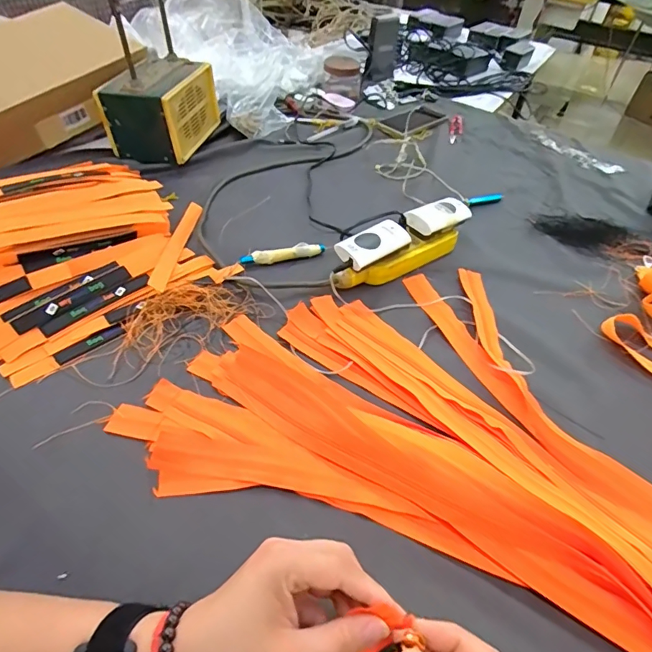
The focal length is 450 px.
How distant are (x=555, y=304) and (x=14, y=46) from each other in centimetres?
113.8

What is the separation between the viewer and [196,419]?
17.64 inches

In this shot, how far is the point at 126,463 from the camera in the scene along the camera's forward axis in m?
0.414

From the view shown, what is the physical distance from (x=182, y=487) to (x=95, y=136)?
0.739 metres

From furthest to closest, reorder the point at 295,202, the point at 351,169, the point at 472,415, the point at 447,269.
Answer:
the point at 351,169, the point at 295,202, the point at 447,269, the point at 472,415

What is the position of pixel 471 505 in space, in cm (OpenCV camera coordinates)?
(12.4, 15.3, 38.7)

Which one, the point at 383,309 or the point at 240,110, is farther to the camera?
the point at 240,110

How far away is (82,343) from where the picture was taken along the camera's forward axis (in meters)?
0.512

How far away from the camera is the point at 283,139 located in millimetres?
899

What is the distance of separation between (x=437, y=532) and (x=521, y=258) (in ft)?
1.470

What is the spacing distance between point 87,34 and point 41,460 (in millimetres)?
1039

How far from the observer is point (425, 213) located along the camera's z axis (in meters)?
0.643

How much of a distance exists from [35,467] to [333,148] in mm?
719

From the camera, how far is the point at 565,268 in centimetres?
66.6

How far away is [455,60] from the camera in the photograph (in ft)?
4.004

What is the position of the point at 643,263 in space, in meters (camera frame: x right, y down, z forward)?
(0.476, -0.093, 0.678)

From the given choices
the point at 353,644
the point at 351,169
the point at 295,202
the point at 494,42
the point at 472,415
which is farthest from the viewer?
the point at 494,42

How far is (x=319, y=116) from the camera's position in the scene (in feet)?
3.160

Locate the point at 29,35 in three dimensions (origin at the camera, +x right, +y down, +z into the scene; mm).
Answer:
(-611, -599, 933)

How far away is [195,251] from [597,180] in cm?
73.1

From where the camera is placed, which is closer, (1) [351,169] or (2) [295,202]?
(2) [295,202]

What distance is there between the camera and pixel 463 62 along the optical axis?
117.1 cm

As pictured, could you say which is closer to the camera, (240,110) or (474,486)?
(474,486)
